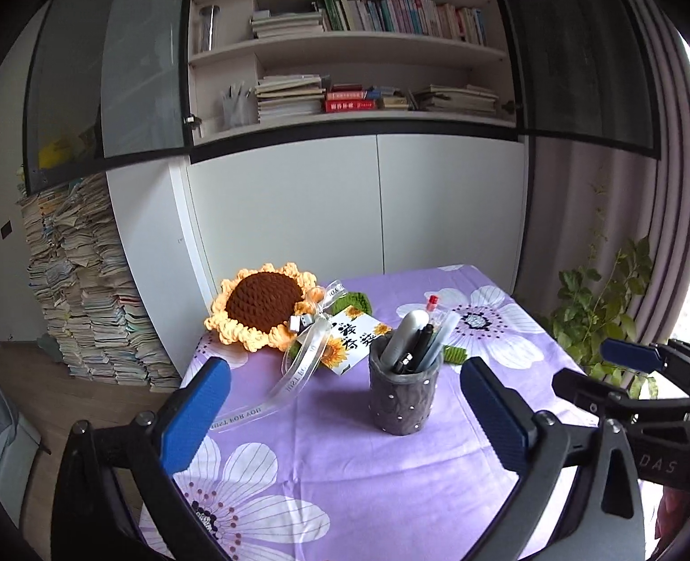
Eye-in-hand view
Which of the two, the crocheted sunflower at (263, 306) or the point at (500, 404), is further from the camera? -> The crocheted sunflower at (263, 306).
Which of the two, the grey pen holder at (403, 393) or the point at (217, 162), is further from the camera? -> The point at (217, 162).
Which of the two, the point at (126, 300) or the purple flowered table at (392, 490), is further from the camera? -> The point at (126, 300).
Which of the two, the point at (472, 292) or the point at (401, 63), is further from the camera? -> The point at (401, 63).
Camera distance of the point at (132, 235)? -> Around 59.4 cm.
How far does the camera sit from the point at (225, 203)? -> Around 66.4 cm.
